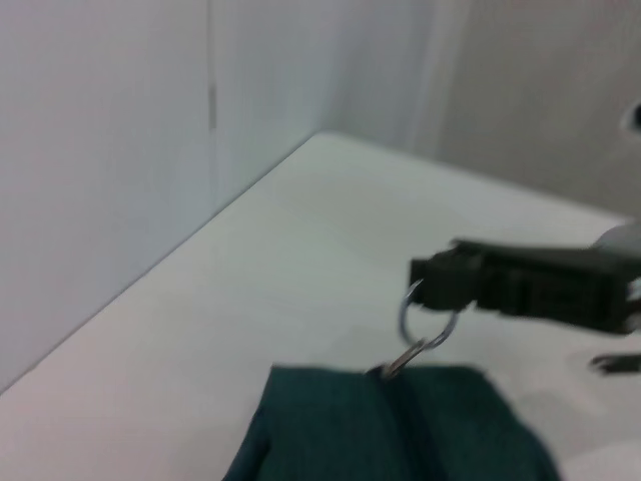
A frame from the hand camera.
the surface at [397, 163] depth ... 80.7 cm
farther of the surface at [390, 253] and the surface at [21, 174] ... the surface at [390, 253]
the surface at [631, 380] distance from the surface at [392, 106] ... 68.7 cm
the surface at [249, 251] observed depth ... 61.0 cm
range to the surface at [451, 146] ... 143.6 cm
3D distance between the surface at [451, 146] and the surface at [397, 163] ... 67.5 cm
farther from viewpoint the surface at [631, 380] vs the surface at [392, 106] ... the surface at [392, 106]
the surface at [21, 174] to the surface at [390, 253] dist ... 37.1 cm
